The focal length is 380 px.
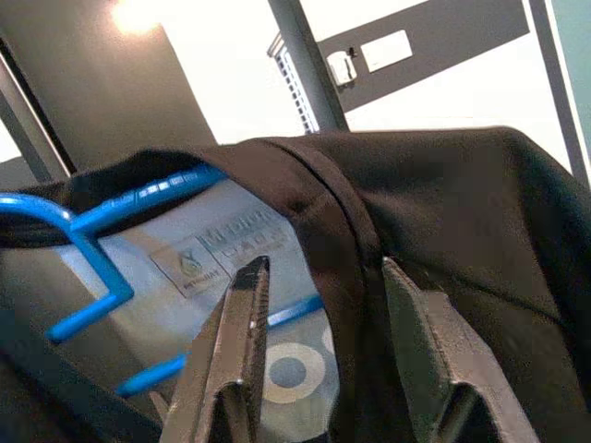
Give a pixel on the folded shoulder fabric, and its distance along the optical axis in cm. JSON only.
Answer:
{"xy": [355, 241], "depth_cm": 10.5}

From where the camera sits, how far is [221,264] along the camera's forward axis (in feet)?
0.413

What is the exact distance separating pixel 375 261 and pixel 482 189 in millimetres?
36

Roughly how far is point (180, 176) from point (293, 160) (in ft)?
0.133

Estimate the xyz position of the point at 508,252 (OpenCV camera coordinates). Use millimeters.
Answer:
(59, 10, 102)

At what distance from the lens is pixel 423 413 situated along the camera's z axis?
0.075 metres

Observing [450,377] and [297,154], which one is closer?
[450,377]

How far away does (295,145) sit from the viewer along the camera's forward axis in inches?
4.18

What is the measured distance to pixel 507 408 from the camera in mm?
60

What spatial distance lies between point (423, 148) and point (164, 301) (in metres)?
0.107

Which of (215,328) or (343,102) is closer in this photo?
(215,328)

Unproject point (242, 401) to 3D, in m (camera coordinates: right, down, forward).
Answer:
(-0.009, 0.033, 0.065)

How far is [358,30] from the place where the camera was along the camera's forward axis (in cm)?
99.7

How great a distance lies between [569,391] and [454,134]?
0.256ft

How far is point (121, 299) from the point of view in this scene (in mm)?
130

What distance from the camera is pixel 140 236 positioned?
135mm

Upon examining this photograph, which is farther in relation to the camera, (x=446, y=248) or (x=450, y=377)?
(x=446, y=248)

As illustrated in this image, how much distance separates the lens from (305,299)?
126mm
